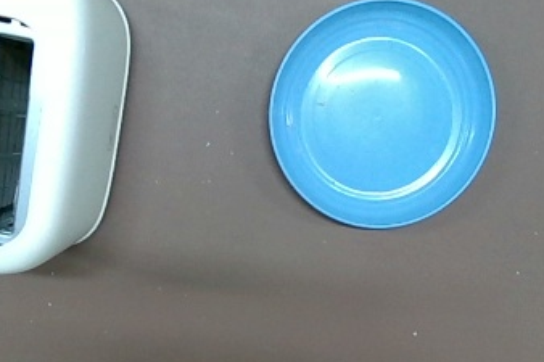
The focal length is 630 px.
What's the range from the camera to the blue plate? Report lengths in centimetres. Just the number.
55.7
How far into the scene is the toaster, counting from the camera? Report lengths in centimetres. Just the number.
39.4
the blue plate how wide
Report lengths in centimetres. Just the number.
19.7
